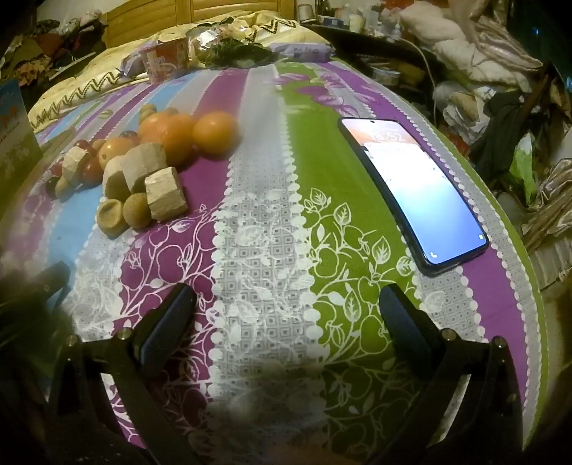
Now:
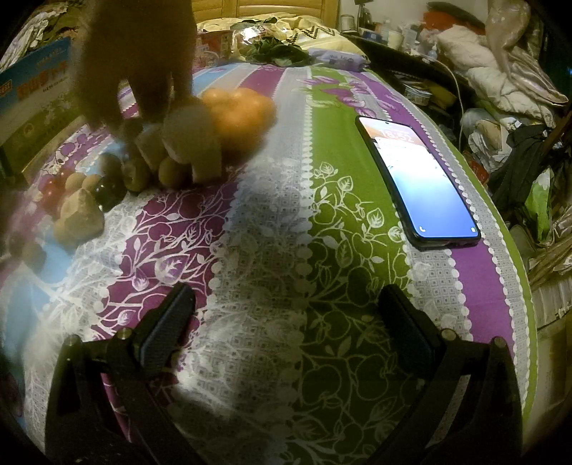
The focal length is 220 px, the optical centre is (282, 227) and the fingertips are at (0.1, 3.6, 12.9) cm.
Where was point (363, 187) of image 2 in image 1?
[362, 213]
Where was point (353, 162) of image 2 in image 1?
[345, 182]
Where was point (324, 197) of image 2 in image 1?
[323, 239]
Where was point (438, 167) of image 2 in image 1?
[435, 167]
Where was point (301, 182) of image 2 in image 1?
[292, 220]
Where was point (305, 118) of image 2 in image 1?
[280, 129]
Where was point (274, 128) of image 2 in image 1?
[249, 148]
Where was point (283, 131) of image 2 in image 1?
[259, 151]
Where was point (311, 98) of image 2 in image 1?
[284, 102]
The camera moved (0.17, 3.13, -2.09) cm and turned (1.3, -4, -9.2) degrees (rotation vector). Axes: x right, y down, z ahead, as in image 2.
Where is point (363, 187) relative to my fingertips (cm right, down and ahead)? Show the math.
Same point in image 1: (362, 213)
Lens distortion: small
With the camera's turn undone = (362, 213) rotated by (-1.3, 4, 9.2) degrees = (381, 232)
Disparity in y = 232 - 187 = 45 px
Pixels from centre = 232 - 227 = 5 px
Depth = (focal length · move down - pixels from centre · move ahead) / disparity = (220 · 3.13 - 5 · (-2.09)) / 45 = (688.6 - (-10.45)) / 45 = 699.05 / 45 = 15.5 cm
Right of the camera ≈ 6.1 cm
Down from the camera ≈ -3.0 cm
From the fingertips = (right, down, depth) - fingertips = (6.1, -3.0, 15.5) - (0.1, 3.6, 12.9) = (6.0, -6.6, 2.6) cm
Would closing now pinch that exact spot? no
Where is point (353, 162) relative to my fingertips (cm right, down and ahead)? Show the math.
Same point in image 1: (345, 182)
Lens distortion: too large to triangulate
Depth by eye ≈ 16.4 cm
Right of the camera ≈ 5.7 cm
Down from the camera ≈ -5.2 cm
From the fingertips = (right, down, depth) - fingertips = (5.7, -5.2, 16.4) - (0.1, 3.6, 12.9) = (5.6, -8.8, 3.5) cm
Would closing now pinch that exact spot? no
